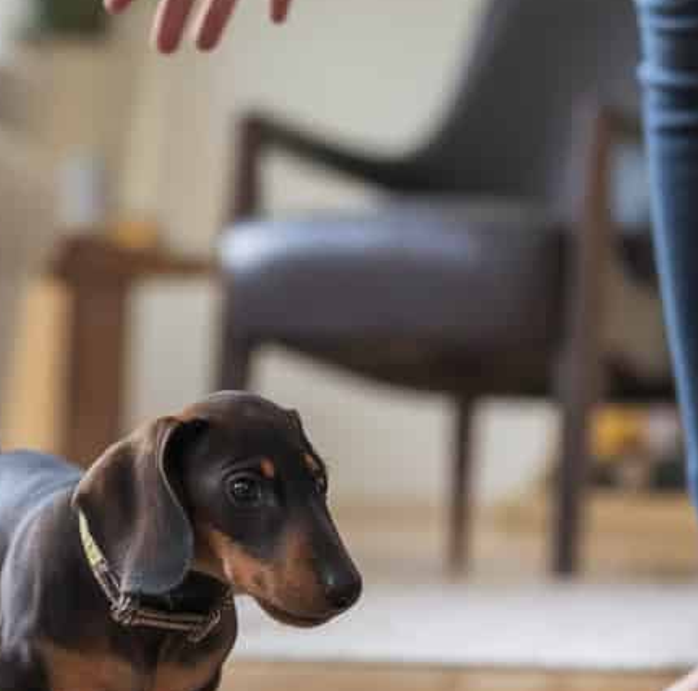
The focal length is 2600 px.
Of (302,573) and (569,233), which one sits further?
(569,233)

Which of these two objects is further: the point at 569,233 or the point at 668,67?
the point at 569,233

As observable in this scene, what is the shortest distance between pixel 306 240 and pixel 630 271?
0.51 meters

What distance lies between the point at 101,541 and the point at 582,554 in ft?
10.0

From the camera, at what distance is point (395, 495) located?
20.1ft

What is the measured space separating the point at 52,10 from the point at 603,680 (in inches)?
163

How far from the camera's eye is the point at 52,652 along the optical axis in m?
1.06

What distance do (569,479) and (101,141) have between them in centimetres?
293

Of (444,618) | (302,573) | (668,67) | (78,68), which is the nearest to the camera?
(302,573)

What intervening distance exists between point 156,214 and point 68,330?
4.64 feet

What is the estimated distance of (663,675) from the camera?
211 cm

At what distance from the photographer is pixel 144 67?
618cm

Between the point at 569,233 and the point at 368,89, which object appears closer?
the point at 569,233

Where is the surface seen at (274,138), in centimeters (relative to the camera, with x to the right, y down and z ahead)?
(-11, -31, 385)

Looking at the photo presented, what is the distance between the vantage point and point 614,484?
223 inches

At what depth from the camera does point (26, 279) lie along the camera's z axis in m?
3.98

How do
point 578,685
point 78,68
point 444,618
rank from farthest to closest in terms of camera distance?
point 78,68
point 444,618
point 578,685

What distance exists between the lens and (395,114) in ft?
20.2

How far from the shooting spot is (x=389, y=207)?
12.0ft

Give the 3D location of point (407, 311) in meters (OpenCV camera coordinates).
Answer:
(0.08, -0.04, 3.44)

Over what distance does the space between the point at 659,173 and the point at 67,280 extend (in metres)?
3.35

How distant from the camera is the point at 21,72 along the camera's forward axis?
399cm

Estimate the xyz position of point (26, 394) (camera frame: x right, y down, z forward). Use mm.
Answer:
(-677, 102, 5432)
